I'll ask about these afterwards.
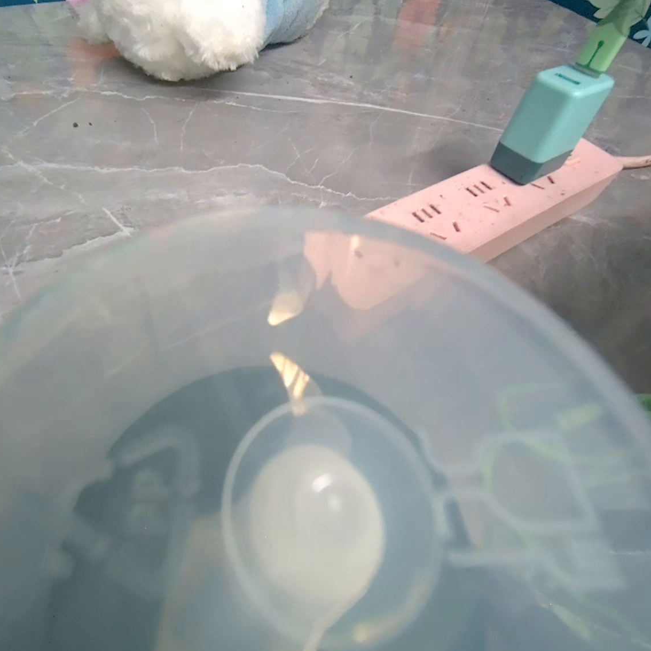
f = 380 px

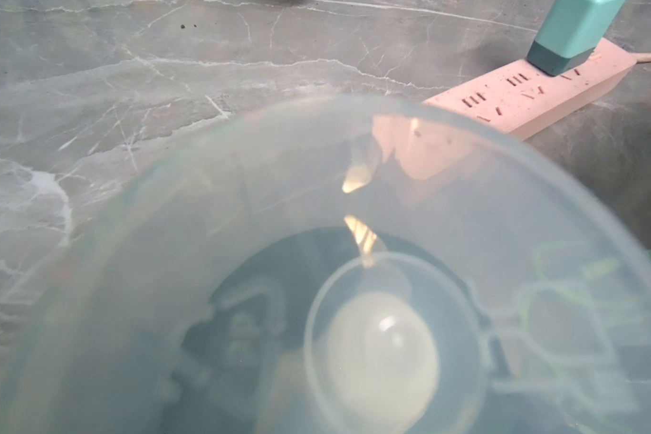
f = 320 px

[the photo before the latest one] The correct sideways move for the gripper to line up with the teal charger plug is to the right.
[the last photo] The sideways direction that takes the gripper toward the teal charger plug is right.
